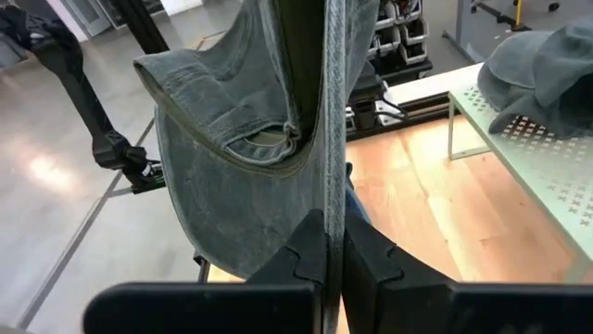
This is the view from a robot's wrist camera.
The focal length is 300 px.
Guess how far the surface at (13, 191) is from the lens.
1) 309.8cm
2) 531.8cm

1

Depth estimate for the surface at (481, 260), please.
1) 429.8cm
2) 43.9cm
3) 201.0cm
4) 94.0cm

2

Give me the depth of the surface at (377, 240).
1) 7.6cm
2) 3.7cm

1

How far does the surface at (354, 220) sit from the surface at (481, 260)?
1) 44.8cm
2) 25.3cm

1

